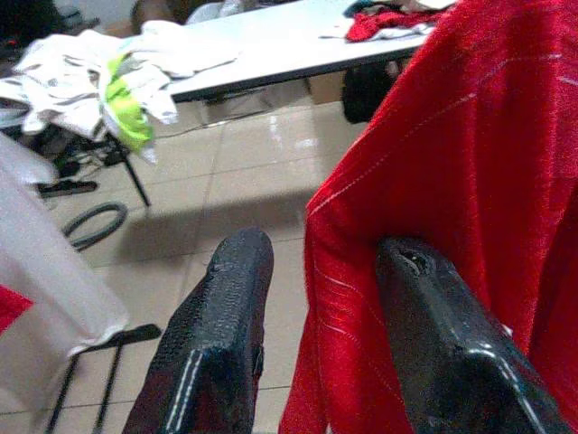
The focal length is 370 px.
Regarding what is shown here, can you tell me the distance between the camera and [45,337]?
93.6cm

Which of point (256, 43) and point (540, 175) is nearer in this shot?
point (540, 175)

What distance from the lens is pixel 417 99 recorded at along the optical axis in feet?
0.243

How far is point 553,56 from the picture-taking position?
0.220ft

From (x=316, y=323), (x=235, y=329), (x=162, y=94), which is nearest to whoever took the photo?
(x=235, y=329)

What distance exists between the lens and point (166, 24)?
83.0cm

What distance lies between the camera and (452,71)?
0.070 m

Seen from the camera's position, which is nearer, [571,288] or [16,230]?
[571,288]

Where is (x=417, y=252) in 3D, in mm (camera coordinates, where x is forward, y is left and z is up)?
(77, -27, -8)

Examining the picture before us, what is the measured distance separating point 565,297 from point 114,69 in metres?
0.842

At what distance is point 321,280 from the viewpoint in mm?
105

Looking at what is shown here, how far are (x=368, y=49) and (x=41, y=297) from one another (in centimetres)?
97.1

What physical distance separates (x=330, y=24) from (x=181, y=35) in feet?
1.252

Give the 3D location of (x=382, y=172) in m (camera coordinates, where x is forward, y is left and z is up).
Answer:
(0.085, -0.022, 0.010)

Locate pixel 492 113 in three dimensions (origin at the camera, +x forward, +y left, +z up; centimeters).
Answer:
(7.3, -4.1, 2.1)

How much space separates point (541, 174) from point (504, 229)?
1.5 cm

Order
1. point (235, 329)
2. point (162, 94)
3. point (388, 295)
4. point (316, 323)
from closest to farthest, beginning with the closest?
point (235, 329) < point (388, 295) < point (316, 323) < point (162, 94)

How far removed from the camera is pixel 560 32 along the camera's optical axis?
66 mm

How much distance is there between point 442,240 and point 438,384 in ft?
0.115

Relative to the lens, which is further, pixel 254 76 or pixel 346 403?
pixel 254 76

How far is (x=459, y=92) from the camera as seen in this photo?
0.071m

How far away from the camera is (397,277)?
0.249 feet

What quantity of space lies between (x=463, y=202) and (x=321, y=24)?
101.9 centimetres
